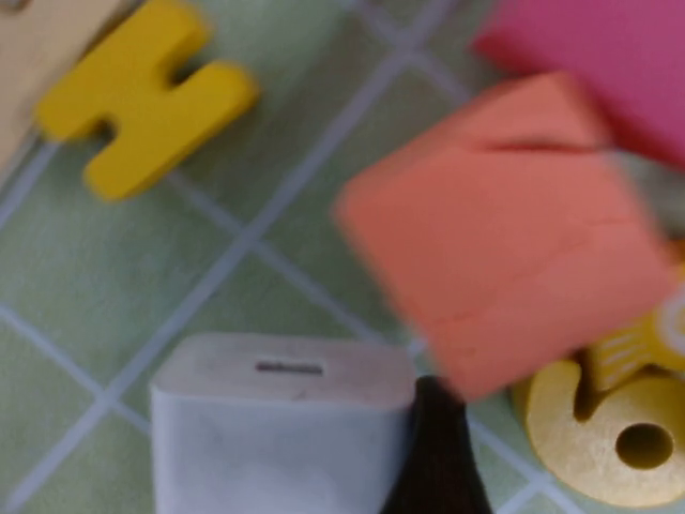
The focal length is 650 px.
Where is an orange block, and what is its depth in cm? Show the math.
Pixel: (503, 225)
Opposite edges: (399, 310), (616, 169)
Size in pixels = sqrt((616 - 399)**2 + (310 - 169)**2) = 259 px
Actual size ~ 3.5 cm
Distance = focal length * actual size / size in pixels = 650 * 3.5 / 259 = 8.8 cm
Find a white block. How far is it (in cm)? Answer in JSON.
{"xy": [279, 428], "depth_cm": 10.1}
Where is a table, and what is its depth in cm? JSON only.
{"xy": [128, 267], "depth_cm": 13.4}
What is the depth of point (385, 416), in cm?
10.0
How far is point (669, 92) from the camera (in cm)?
8.6
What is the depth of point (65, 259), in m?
0.135
